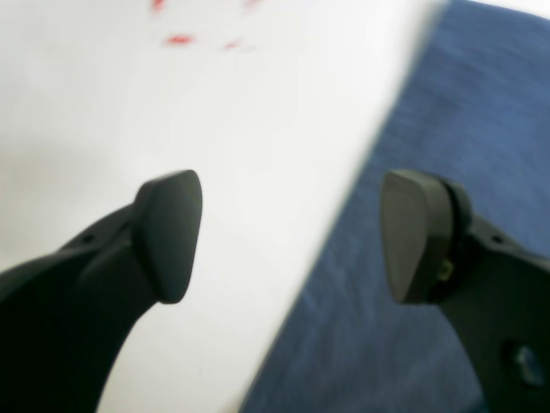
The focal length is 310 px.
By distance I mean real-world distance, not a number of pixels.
Q: Measure how far the spot at [548, 117] and the spot at [358, 39] are from each other. Use a full sentence.
A: A straight line from the spot at [548, 117] to the spot at [358, 39] would be 158 millimeters long.
Q: Which of these two is further from the camera: the spot at [548, 117], the spot at [48, 100]? Use a full sentence.
A: Seen from the camera, of the spot at [548, 117] and the spot at [48, 100] the further one is the spot at [48, 100].
Q: Range to the spot at [327, 201]? Use a full sentence.
A: As far as I can tell, the spot at [327, 201] is 238 millimeters from the camera.
Q: Judge whether the spot at [385, 115] lies more than 150 millimeters away from the camera.
A: Yes.
Q: So how far away from us is the spot at [220, 28] in this picture? Use a full sentence.
A: The camera is separated from the spot at [220, 28] by 248 millimeters.
